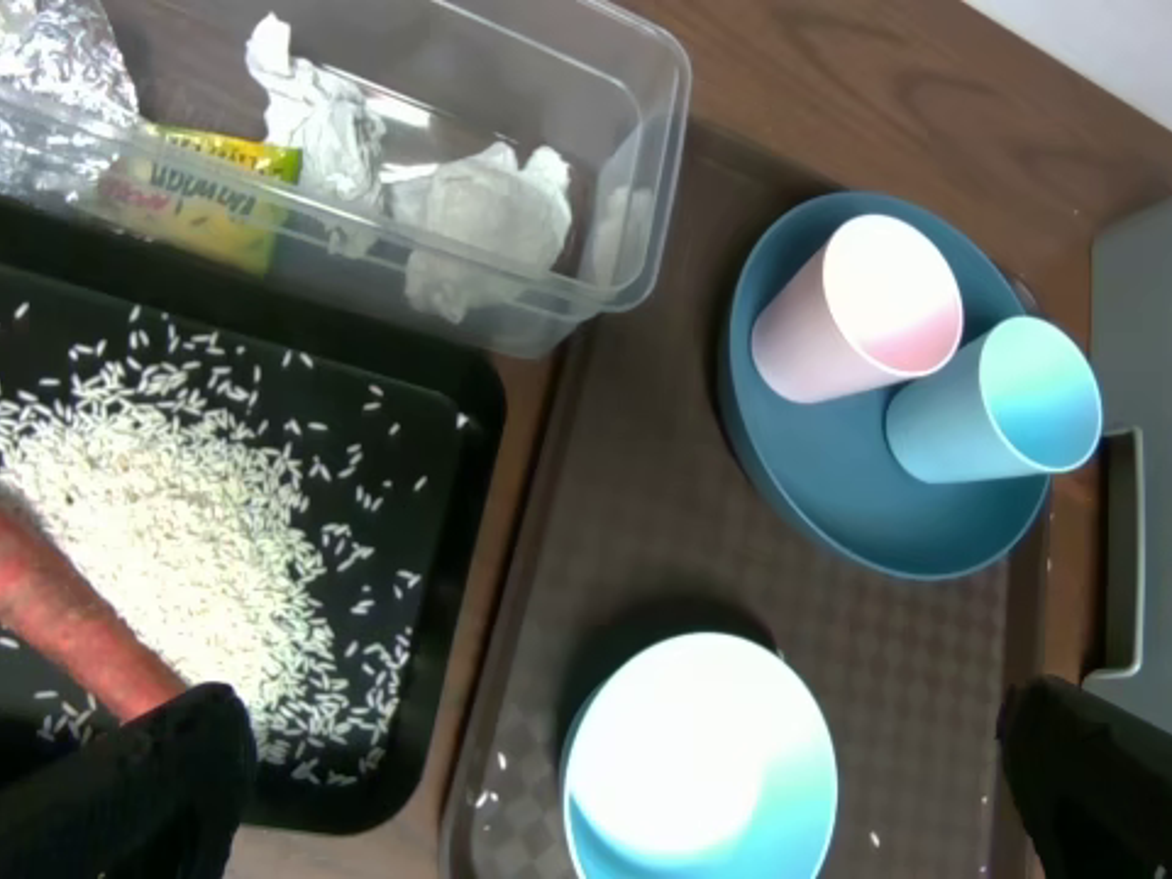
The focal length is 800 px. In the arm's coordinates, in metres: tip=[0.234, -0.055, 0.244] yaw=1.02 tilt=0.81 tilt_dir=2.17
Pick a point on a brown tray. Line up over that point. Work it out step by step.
Brown tray: at (660, 553)
Where the gripper would land: (373, 673)
Offset right in the picture ≈ 0.127 m
Offset up in the picture ≈ 0.056 m
Picture right, in the arm's axes = (cos(yaw), sin(yaw)) = (cos(1.02), sin(1.02)) = (0.523, 0.852)
Picture up, in the arm's axes = (-sin(yaw), cos(yaw)) = (-0.852, 0.523)
Move = offset right * picture right + offset up * picture up = 0.127 * (0.523, 0.852) + 0.056 * (-0.852, 0.523) = (0.019, 0.137) m
Target = tip + move = (0.234, -0.055) + (0.019, 0.137) = (0.253, 0.082) m
Distance to move = sqrt(0.019^2 + 0.137^2) = 0.138 m
Lined up to begin with (within 0.02 m)? 0.138 >= 0.02, so no
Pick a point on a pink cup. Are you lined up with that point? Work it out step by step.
Pink cup: at (855, 330)
Where the gripper would land: (373, 673)
Offset right in the picture ≈ 0.188 m
Offset up in the picture ≈ 0.149 m
Picture right, in the arm's axes = (cos(yaw), sin(yaw)) = (cos(1.02), sin(1.02)) = (0.523, 0.852)
Picture up, in the arm's axes = (-sin(yaw), cos(yaw)) = (-0.852, 0.523)
Move = offset right * picture right + offset up * picture up = 0.188 * (0.523, 0.852) + 0.149 * (-0.852, 0.523) = (-0.029, 0.238) m
Target = tip + move = (0.234, -0.055) + (-0.029, 0.238) = (0.205, 0.183) m
Distance to move = sqrt((-0.029)^2 + 0.238^2) = 0.240 m
Lined up (within 0.02 m)? 0.240 >= 0.02, so no
